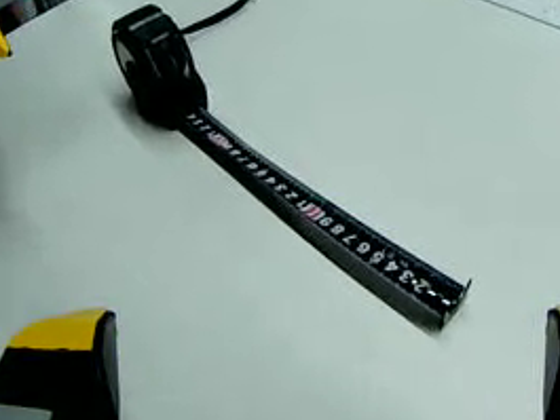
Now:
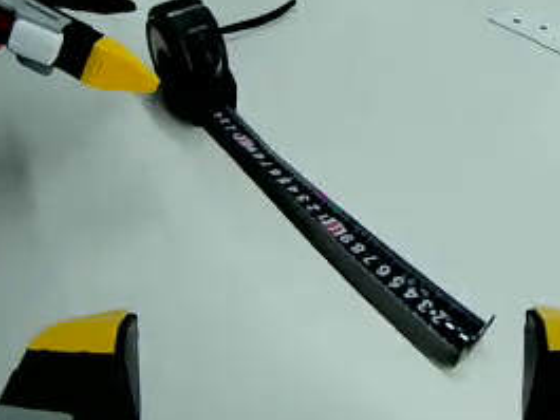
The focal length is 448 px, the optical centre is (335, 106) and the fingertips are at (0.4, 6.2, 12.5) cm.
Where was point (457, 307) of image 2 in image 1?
[437, 275]
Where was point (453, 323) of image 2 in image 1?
[434, 291]
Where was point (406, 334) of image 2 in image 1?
[390, 304]
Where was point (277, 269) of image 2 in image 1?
[260, 256]
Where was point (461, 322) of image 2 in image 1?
[441, 288]
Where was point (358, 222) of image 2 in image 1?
[335, 205]
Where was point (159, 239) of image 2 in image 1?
[148, 242]
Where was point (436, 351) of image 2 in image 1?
[420, 316]
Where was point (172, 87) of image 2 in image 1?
[143, 96]
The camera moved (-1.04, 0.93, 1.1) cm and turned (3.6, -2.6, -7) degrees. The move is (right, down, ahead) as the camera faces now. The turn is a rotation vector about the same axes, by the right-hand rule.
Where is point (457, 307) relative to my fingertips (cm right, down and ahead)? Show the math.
Same point in image 1: (437, 275)
Lens distortion: too large to triangulate
Estimated depth ≈ 19.9 cm
Right of the camera ≈ 6.0 cm
Down from the camera ≈ 9.9 cm
Offset = (right, down, depth) − fingertips = (6.0, 9.9, 19.9) − (0.4, 6.2, 12.5) = (5.6, 3.7, 7.4) cm
If I closed now, would that point be between the fingertips? no
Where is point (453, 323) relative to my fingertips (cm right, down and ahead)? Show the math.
Same point in image 1: (434, 291)
Lens distortion: too large to triangulate
Estimated depth ≈ 19.1 cm
Right of the camera ≈ 5.6 cm
Down from the camera ≈ 10.4 cm
Offset = (right, down, depth) − fingertips = (5.6, 10.4, 19.1) − (0.4, 6.2, 12.5) = (5.2, 4.2, 6.6) cm
If I closed now, would that point be between the fingertips? no
